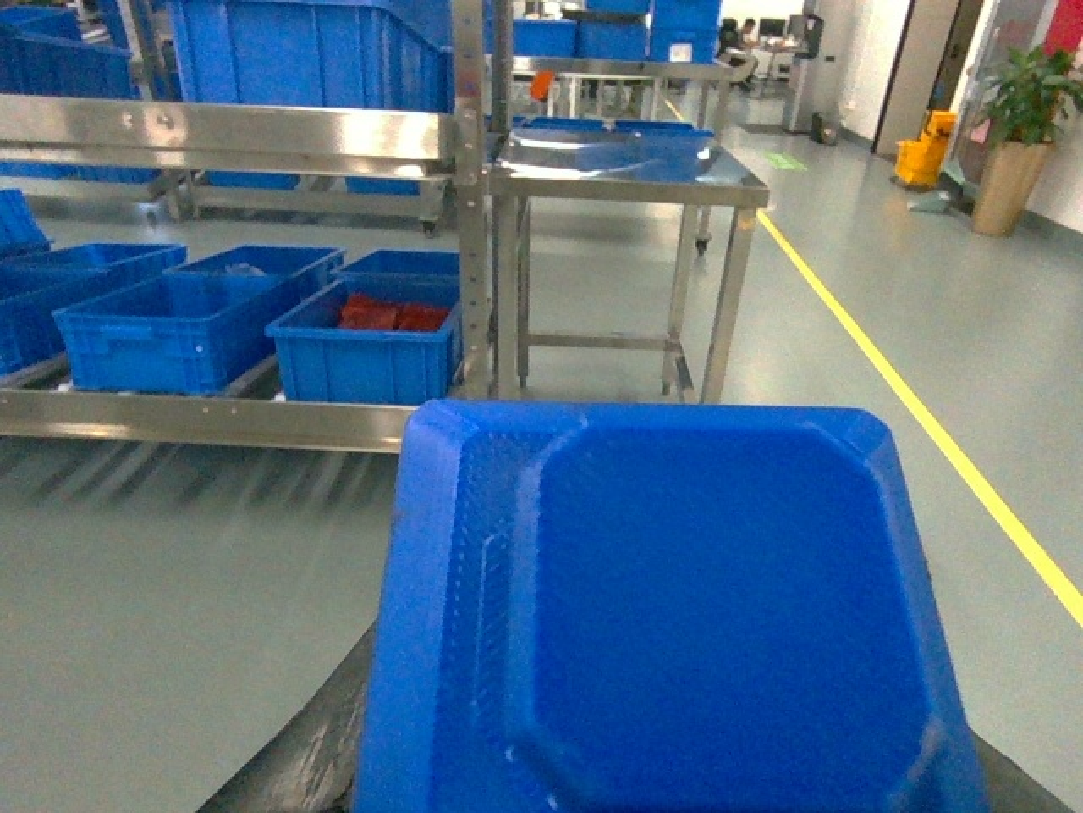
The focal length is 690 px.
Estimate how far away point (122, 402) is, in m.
1.38
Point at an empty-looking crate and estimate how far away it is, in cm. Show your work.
Position in the image: (332, 365)
Edge pixels: (269, 327), (459, 327)
Apparent size = 459 - 269 = 190 px
True size ≈ 36.8 cm
Distance from the camera = focal length × true size / apparent size = 690 × 36.8 / 190 = 133.6 cm
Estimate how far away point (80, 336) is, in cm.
138.3
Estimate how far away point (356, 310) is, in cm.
171.0
